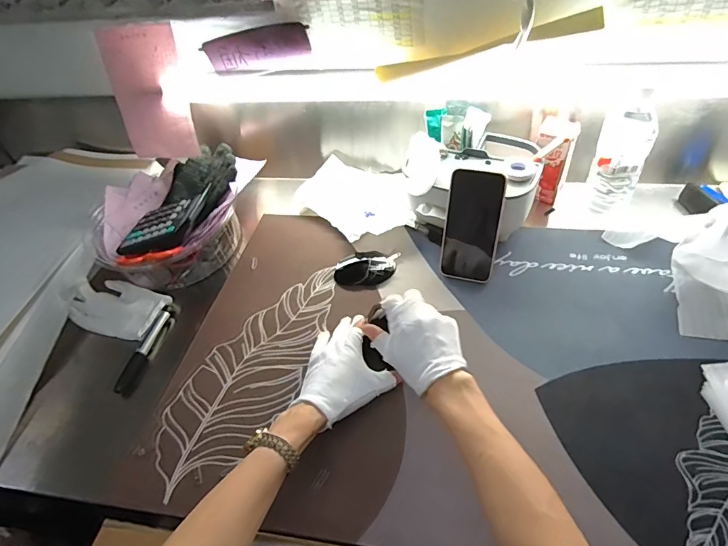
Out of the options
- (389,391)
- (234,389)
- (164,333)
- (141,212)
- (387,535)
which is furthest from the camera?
(141,212)

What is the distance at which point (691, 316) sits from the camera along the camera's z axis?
0.529 metres

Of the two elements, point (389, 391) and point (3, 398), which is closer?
point (389, 391)

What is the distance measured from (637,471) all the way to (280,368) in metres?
0.436

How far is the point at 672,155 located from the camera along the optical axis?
70.9cm

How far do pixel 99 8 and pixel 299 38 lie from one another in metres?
0.362

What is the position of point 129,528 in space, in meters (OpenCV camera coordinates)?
(-0.259, 0.284, 0.502)

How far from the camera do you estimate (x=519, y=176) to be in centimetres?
61.2

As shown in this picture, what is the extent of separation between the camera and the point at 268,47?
69.7 centimetres

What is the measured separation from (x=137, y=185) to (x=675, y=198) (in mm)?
916

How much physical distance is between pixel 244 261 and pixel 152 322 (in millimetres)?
161

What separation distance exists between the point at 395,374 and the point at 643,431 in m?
0.285

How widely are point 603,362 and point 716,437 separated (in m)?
0.134

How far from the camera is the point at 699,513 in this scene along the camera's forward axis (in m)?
0.402

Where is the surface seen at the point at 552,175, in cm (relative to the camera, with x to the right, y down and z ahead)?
(31.5, -16.3, 68.9)

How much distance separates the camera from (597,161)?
1.991 feet

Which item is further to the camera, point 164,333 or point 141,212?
point 141,212

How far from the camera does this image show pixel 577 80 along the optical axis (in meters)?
0.675

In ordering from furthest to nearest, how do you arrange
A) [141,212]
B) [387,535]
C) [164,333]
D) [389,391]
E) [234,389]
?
[141,212], [164,333], [234,389], [389,391], [387,535]

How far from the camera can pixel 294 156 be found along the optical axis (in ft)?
3.273

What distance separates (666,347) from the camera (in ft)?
1.667

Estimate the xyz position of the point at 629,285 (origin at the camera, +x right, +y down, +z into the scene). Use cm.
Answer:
(38.1, 1.8, 58.3)

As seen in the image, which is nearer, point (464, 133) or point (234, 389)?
point (234, 389)
